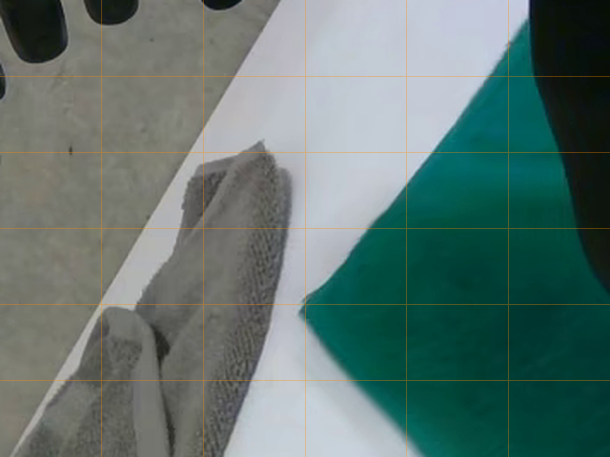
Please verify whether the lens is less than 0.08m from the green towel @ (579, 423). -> no
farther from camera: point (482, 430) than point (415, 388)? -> no
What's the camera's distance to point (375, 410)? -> 0.242m
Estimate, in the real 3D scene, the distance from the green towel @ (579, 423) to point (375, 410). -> 0.080m
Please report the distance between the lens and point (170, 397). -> 0.335m
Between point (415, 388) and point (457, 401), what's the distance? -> 0.019m
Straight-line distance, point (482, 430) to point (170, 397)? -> 0.184m
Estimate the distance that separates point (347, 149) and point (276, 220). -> 0.055m
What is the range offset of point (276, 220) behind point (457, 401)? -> 0.161m
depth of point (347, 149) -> 0.367m
